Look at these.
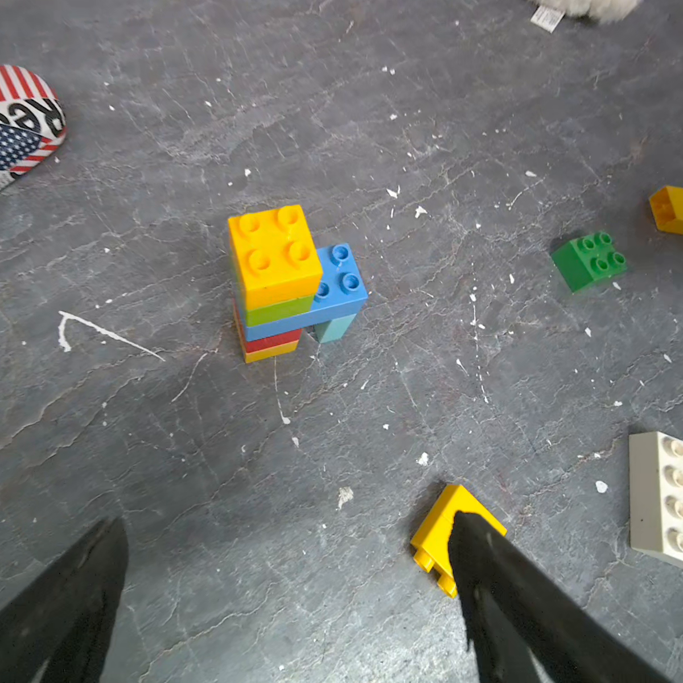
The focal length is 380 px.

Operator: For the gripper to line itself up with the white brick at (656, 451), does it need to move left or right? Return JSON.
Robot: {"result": "right"}
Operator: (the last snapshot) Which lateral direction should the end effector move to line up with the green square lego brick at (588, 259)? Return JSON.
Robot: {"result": "right"}
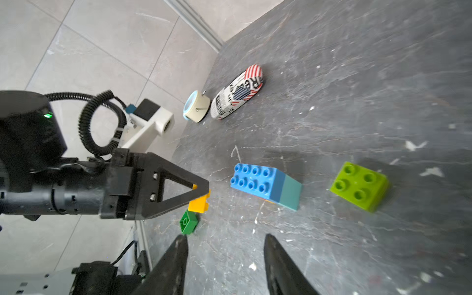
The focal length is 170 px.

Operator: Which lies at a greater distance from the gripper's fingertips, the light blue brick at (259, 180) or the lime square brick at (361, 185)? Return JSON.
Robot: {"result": "lime square brick"}
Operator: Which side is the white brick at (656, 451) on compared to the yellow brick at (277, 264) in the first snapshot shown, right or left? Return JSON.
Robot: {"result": "right"}
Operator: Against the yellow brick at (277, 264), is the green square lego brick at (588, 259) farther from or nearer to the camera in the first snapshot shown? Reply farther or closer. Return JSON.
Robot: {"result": "farther"}
